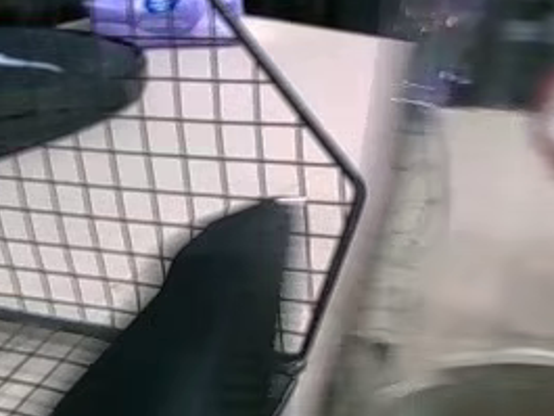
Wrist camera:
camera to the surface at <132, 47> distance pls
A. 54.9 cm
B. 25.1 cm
A
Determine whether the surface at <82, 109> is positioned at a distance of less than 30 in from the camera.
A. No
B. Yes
B
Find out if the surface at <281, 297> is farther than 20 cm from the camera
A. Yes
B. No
B
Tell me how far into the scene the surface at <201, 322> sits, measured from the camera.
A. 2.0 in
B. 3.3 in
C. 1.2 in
B
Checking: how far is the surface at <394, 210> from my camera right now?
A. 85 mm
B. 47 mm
A
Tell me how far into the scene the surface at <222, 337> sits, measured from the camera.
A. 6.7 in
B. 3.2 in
B
